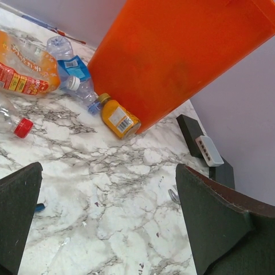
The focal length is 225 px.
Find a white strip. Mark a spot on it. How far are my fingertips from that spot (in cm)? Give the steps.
Where the fingertips would meet: pixel (108, 168), depth ≈ 14.9 cm
White strip: pixel (203, 150), depth ≈ 72.4 cm
Forward = object depth - fingertip depth = 72.4 - 14.9 = 57.5 cm
Right of the fingertips ≈ 27.9 cm
Down from the fingertips ≈ 1.4 cm
Distance = √(forward² + right² + down²) = √(57.5² + 27.9² + 1.4²) = 63.9 cm
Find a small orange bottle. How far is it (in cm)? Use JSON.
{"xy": [118, 118], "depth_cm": 51.9}
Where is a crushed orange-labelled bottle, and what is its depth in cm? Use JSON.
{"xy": [14, 66], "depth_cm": 39.0}
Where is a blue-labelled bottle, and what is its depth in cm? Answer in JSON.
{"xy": [74, 69], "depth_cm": 53.8}
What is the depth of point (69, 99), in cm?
52.0
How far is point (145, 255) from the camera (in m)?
0.417
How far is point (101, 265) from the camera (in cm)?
35.7
